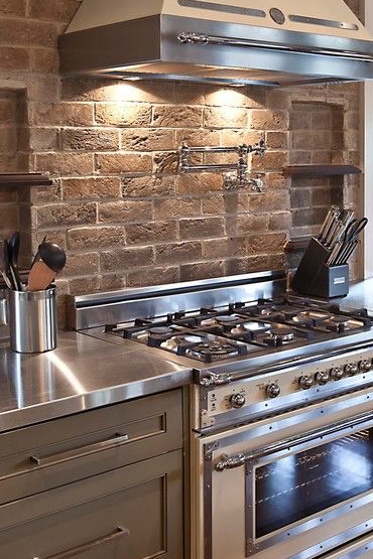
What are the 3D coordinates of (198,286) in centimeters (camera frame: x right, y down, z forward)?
(4, 2, 286)

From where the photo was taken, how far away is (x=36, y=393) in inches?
74.6

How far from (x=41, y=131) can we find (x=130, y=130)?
341 millimetres

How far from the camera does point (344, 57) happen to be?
8.52ft

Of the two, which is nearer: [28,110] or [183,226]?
[28,110]

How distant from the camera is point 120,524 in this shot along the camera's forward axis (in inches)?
79.4

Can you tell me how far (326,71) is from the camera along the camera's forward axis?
8.34 feet

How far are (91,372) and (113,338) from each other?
388 mm

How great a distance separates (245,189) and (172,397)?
1.16 m

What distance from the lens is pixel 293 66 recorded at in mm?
2451

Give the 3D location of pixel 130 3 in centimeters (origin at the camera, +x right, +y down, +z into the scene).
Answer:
(-16, -78, 224)

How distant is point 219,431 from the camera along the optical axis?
2141 millimetres

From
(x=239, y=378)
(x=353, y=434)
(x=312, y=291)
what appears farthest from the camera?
(x=312, y=291)

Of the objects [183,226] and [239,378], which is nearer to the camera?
[239,378]

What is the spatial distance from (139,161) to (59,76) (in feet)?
1.33

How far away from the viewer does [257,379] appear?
7.21ft

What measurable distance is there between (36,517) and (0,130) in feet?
3.78

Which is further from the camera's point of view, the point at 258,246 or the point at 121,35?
the point at 258,246

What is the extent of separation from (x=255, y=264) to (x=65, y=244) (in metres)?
0.85

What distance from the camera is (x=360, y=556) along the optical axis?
2.58m

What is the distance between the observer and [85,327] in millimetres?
2567

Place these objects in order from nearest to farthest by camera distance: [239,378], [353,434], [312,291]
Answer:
[239,378] < [353,434] < [312,291]

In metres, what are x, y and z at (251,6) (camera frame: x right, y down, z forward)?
(0.19, -0.79, 2.28)
